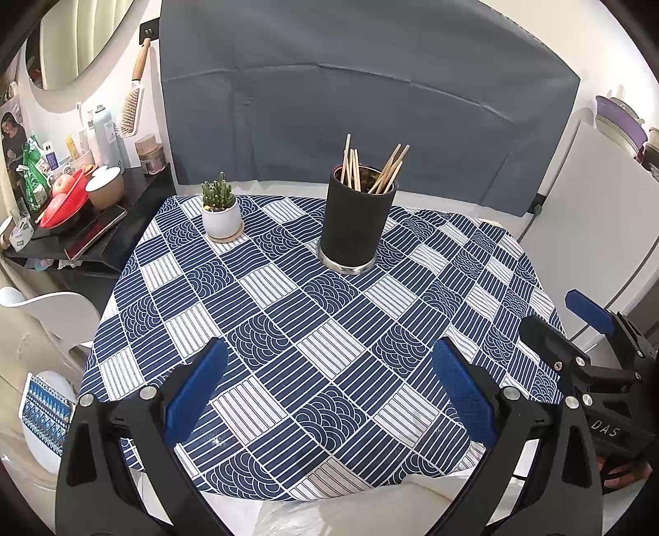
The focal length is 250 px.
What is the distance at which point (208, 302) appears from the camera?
1.233 feet

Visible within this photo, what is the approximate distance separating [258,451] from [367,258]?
13.95 inches

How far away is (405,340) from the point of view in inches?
14.82

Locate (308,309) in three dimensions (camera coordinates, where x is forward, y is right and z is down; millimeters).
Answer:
(395, -32, 63)

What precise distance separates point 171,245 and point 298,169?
36.0cm

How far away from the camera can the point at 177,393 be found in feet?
0.220

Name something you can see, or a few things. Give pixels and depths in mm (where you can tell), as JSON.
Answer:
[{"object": "small potted succulent", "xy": [220, 210], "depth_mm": 430}, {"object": "cluttered dark side shelf", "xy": [82, 230]}, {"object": "white chair", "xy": [49, 313]}, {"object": "black cylindrical holder", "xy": [355, 218], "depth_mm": 375}, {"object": "grey backdrop", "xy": [370, 103], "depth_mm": 484}]

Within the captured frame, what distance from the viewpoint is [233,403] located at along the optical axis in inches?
11.00

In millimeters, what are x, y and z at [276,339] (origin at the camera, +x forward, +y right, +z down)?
(354, -75, 102)

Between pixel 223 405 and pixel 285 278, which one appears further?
pixel 285 278

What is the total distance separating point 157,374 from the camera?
280 mm

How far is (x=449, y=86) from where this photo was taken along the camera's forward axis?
438mm

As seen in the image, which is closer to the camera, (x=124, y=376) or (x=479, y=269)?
(x=124, y=376)

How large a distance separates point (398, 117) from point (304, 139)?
23.2cm

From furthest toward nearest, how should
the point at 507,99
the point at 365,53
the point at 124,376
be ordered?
the point at 507,99, the point at 365,53, the point at 124,376

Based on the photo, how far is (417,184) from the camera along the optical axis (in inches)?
25.78

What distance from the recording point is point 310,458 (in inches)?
9.68

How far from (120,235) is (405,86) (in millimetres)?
695
